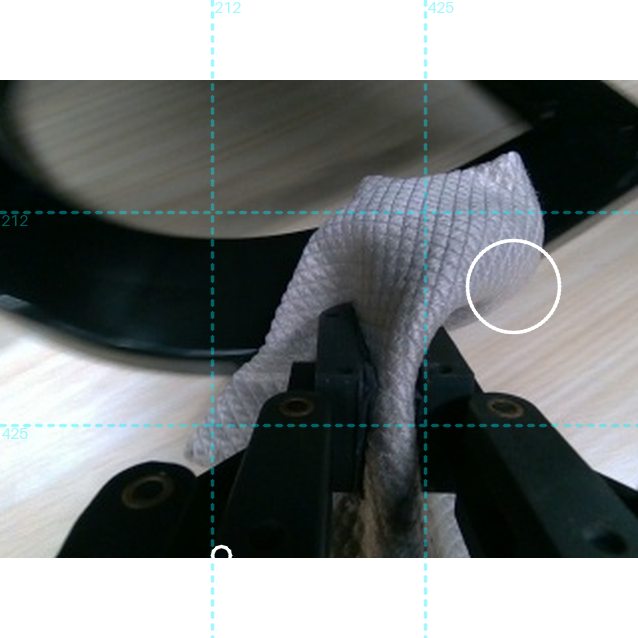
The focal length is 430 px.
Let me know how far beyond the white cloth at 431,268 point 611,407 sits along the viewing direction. 3.6 centimeters
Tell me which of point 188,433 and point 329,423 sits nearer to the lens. point 329,423
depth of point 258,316 11.5 centimeters
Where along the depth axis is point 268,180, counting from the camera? 15.6 centimeters
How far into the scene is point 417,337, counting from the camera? 8.0 centimeters
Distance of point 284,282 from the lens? 12.7 centimeters
